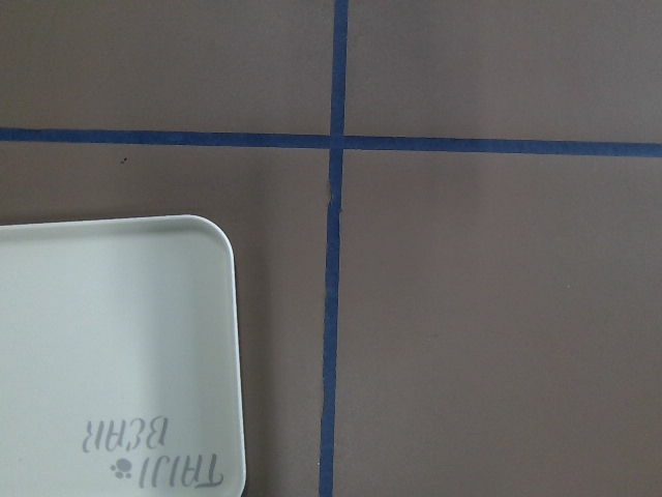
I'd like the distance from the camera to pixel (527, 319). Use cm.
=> 35.9 cm.
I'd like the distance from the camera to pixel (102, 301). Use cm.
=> 35.9 cm.
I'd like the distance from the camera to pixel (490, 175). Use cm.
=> 35.8 cm.
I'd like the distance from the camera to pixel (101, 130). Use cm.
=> 36.0 cm.
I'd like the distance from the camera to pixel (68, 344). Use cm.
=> 36.0 cm.
